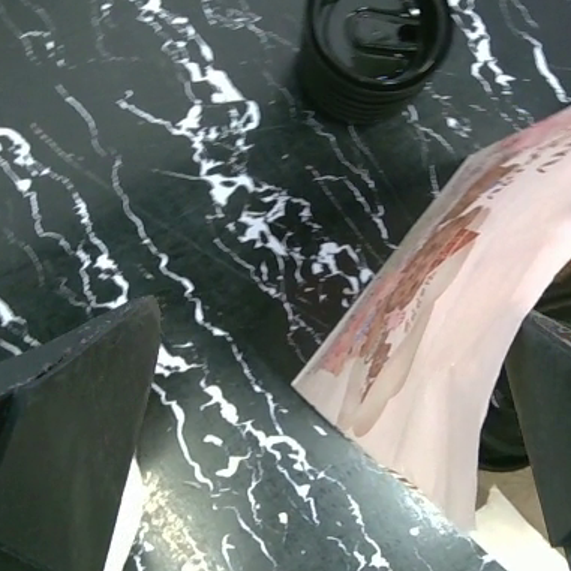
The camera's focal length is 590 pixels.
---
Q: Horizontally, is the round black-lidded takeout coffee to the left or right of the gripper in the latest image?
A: Right
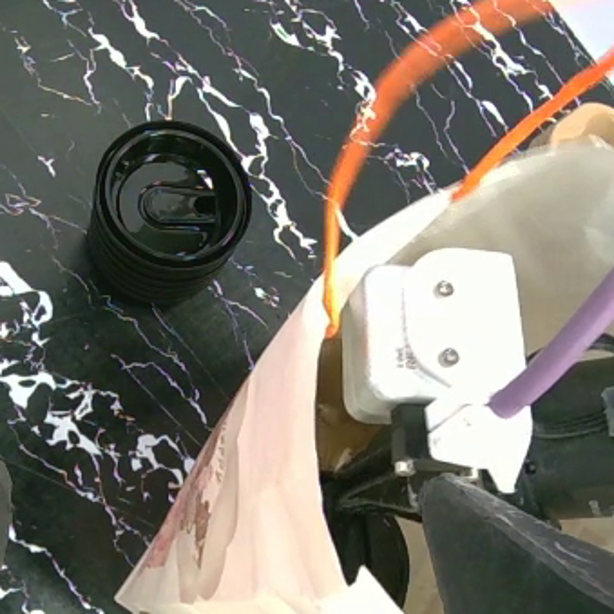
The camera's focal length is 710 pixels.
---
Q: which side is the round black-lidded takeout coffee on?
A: Left
